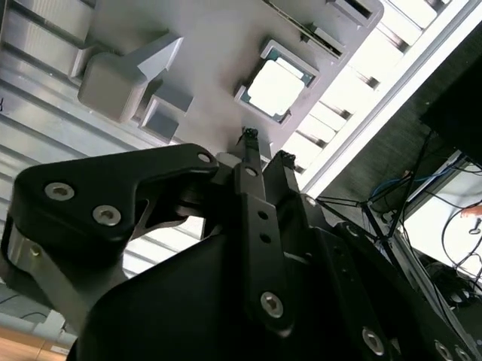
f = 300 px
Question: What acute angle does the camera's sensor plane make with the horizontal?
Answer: 33°.

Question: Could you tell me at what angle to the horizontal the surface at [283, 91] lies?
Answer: 1°.

